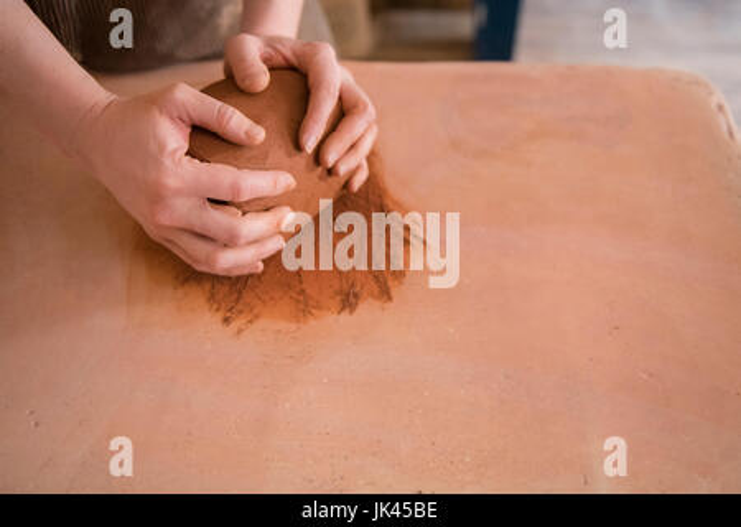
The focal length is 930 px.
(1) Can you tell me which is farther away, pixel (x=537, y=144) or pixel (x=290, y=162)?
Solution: pixel (x=537, y=144)
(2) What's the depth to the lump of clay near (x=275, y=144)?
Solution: 29.3 inches
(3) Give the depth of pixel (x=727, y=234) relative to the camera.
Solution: 31.6 inches
